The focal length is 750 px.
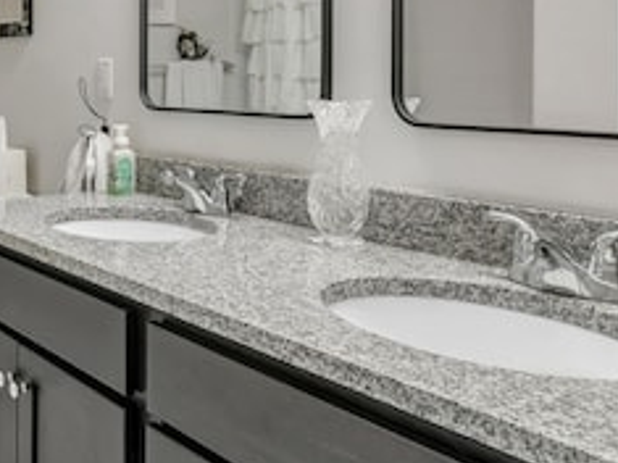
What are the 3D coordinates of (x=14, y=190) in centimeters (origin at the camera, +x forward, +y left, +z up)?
(233, 96, 13)

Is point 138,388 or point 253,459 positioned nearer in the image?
point 253,459

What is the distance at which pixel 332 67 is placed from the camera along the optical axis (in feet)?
5.34

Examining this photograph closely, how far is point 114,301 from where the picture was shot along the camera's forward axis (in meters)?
1.18

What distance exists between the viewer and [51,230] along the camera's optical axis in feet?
4.65

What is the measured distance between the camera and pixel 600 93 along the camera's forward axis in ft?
4.24

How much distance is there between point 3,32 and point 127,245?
155cm

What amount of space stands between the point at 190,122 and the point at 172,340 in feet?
3.22

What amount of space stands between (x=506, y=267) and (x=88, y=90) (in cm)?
137

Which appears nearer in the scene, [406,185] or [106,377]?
[106,377]

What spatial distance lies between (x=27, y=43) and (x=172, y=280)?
1674 millimetres

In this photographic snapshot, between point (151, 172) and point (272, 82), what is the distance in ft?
1.50

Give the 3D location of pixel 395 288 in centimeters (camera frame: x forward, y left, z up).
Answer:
(124, -12, -8)

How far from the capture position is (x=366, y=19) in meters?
1.56

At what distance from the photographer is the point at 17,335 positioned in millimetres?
1419

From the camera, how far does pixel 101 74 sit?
215 centimetres

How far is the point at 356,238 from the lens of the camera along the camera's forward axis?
151cm

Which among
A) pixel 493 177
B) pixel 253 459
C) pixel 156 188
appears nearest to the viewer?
pixel 253 459

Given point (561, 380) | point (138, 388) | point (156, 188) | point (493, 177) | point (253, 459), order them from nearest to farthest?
1. point (561, 380)
2. point (253, 459)
3. point (138, 388)
4. point (493, 177)
5. point (156, 188)

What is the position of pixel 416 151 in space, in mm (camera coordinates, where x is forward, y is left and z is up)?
(1519, -187, 156)

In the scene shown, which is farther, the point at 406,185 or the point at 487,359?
the point at 406,185

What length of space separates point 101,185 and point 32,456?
0.82 m

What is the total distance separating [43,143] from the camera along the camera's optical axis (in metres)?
2.40
